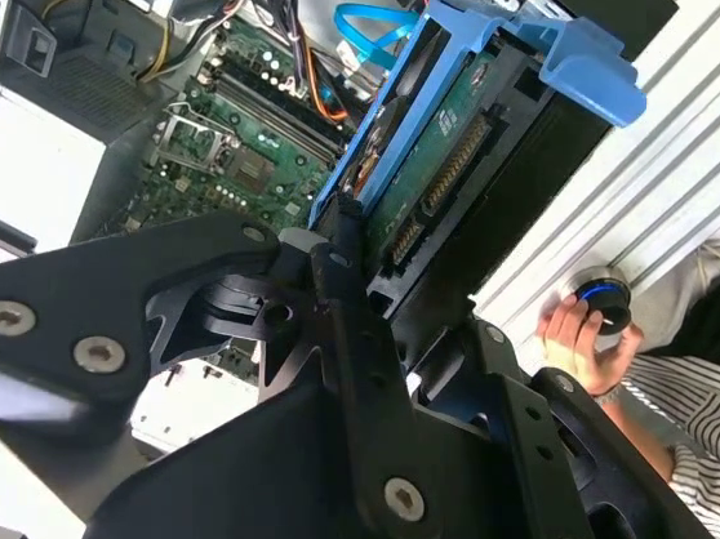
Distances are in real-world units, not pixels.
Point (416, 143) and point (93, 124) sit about 32.8 centimetres from each other.
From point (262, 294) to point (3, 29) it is 33.9 centimetres.
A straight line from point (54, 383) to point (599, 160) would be 55.1 centimetres long.
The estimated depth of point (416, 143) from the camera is 14.6 centimetres.
